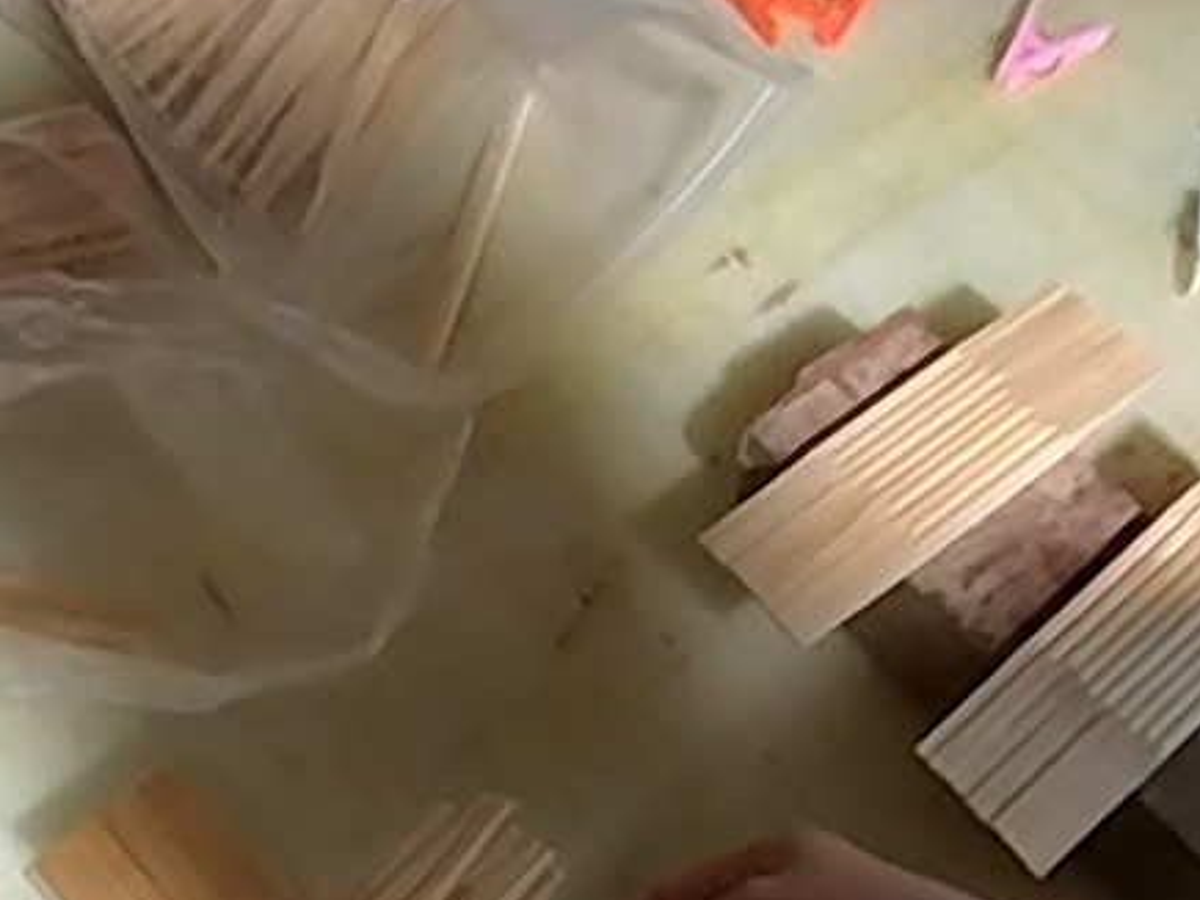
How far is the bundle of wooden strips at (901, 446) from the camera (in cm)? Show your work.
Endpoints: (750, 597), (1111, 322)
True size ≈ 15.8 cm
Apparent size = sqrt((1111 - 750)^2 + (597 - 322)^2) = 454 px
Focal length ≈ 1660 px
Distance from the camera = focal length * true size / apparent size = 1660 * 15.8 / 454 = 57.8 cm
